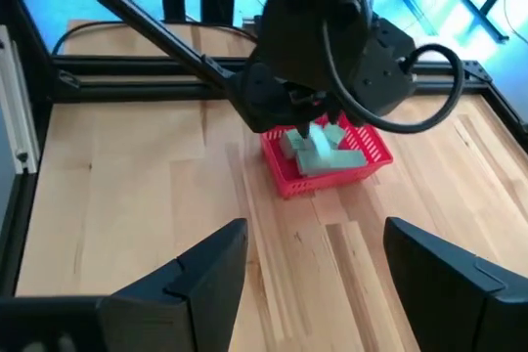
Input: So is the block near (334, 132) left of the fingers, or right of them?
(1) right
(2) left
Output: (1) right
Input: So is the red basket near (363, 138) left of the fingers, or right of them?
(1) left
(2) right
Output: (2) right
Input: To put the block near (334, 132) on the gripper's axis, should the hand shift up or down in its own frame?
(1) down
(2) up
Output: (1) down
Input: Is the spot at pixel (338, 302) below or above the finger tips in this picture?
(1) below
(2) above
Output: (1) below
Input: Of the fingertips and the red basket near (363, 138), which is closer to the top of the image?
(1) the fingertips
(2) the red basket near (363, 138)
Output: (2) the red basket near (363, 138)
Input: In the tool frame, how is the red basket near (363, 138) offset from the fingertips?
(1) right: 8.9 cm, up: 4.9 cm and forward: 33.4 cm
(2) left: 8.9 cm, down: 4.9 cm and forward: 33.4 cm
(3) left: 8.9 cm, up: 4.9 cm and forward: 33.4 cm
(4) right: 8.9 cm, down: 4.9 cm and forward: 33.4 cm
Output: (4) right: 8.9 cm, down: 4.9 cm and forward: 33.4 cm
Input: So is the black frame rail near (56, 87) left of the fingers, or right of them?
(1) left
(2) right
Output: (1) left
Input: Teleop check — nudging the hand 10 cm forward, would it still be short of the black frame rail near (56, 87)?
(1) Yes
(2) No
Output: (1) Yes
